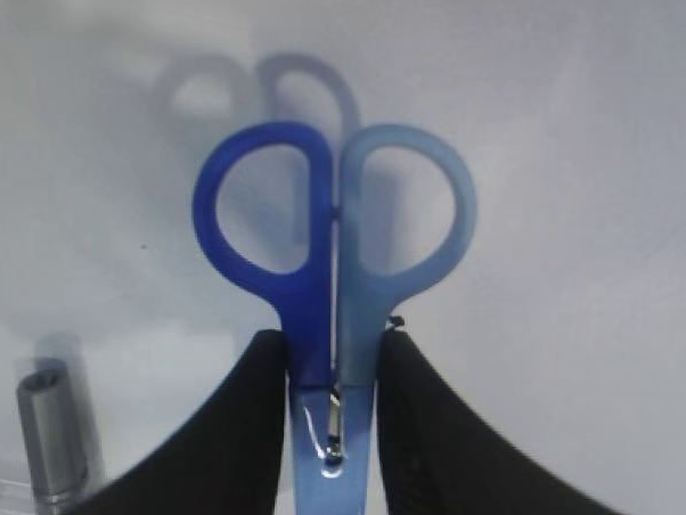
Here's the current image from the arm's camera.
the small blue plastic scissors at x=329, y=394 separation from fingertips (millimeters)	5
